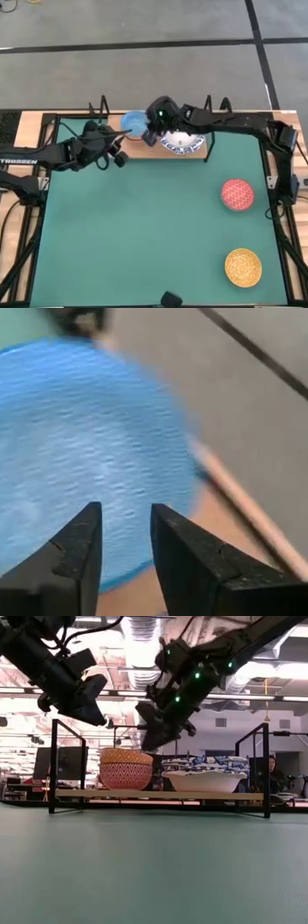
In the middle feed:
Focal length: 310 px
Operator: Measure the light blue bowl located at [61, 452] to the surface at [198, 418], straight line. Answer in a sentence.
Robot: The Euclidean distance from the light blue bowl located at [61, 452] to the surface at [198, 418] measures 133.4 centimeters.
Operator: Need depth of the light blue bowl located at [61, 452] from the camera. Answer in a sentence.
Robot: The light blue bowl located at [61, 452] is at a depth of 14.7 centimeters.
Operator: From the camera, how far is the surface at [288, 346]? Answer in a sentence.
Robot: From the lens, the surface at [288, 346] is about 181.4 centimeters away.
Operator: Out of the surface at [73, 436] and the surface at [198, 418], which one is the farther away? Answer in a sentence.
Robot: When the surface at [73, 436] and the surface at [198, 418] are compared by camera distance, the farther is the surface at [198, 418].
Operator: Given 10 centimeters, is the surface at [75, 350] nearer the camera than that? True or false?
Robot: false
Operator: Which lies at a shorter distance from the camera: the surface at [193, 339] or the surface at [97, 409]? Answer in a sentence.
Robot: Between the surface at [97, 409] and the surface at [193, 339], the nearer to the camera turns out to be the surface at [97, 409].
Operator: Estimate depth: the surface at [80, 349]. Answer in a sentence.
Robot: The estimated depth of the surface at [80, 349] from the camera is 15.4 centimeters.
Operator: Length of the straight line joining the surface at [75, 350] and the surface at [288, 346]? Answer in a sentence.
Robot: The surface at [75, 350] and the surface at [288, 346] sit about 190.1 centimeters from each other.
